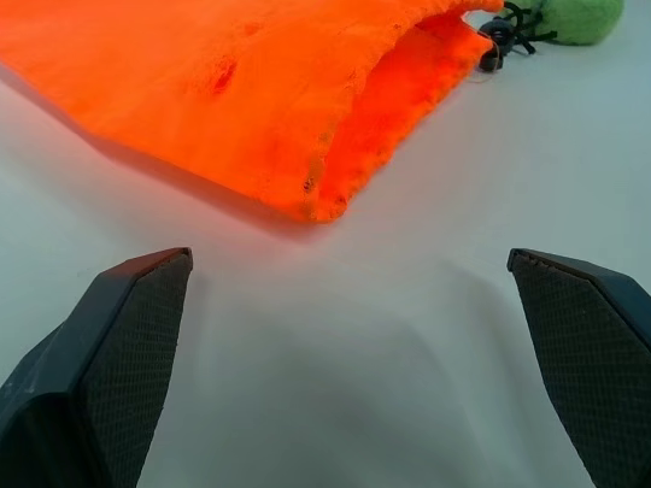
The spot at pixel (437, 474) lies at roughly 9.7cm from the camera.
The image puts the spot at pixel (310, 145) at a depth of 11.4cm.
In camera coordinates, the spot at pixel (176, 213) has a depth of 14.4cm.
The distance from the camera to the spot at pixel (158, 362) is 8.2cm.
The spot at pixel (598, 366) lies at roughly 7.4cm from the camera.
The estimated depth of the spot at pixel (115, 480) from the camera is 6.5cm.
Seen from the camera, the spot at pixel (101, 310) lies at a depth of 6.7cm.
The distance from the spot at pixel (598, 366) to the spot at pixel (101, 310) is 7.5cm.
